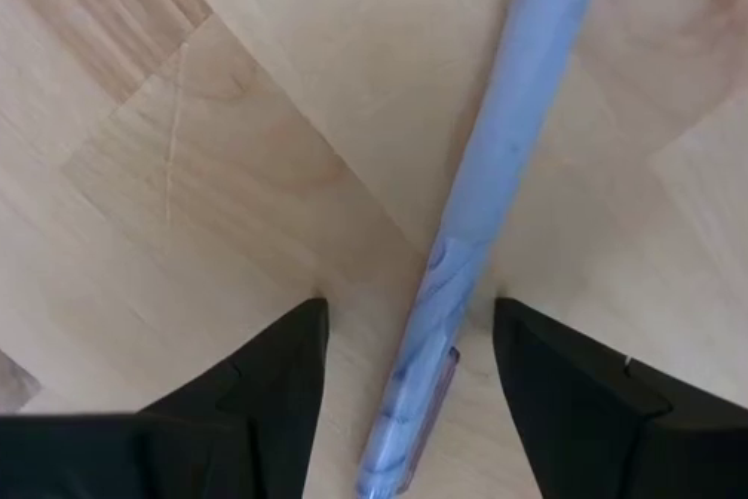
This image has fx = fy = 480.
**Question:** Before grasping the pale lilac plastic pen, what lateral and vertical alignment move is needed?
**Answer:** Pointing the fingers straight at the pale lilac plastic pen calls for a shift of 0.5 inches to the right and 1.0 inches up.

